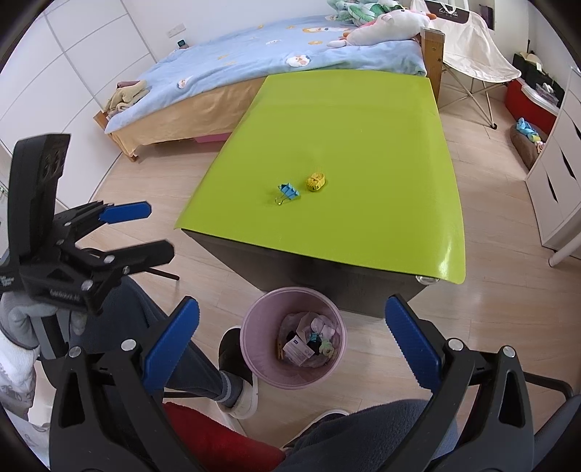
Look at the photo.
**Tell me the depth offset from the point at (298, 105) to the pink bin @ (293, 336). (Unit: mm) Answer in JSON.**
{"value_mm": 107}

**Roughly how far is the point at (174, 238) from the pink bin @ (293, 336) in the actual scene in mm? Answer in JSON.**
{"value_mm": 662}

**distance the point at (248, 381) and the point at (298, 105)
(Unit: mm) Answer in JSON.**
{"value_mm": 695}

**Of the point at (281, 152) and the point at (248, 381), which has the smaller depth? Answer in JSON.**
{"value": "point at (281, 152)"}

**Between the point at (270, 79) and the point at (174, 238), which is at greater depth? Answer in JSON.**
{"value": "point at (174, 238)"}

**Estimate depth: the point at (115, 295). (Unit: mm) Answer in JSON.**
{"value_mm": 212}

